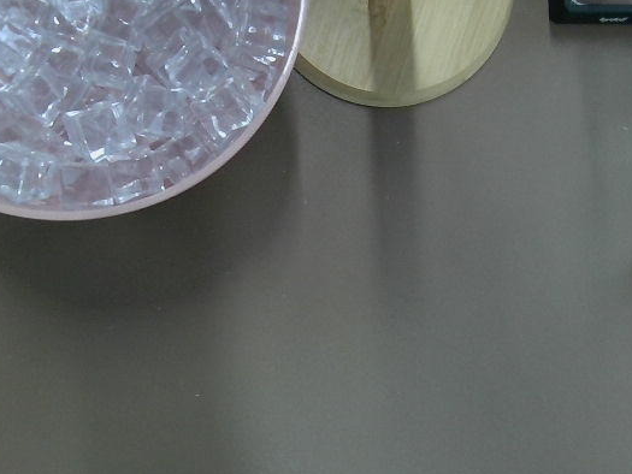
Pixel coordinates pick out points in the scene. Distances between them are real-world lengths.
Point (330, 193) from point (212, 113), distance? ~0.10 meters
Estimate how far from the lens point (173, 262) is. ~0.32 meters
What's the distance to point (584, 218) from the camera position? ~0.34 meters
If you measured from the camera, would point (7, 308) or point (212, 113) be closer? point (212, 113)
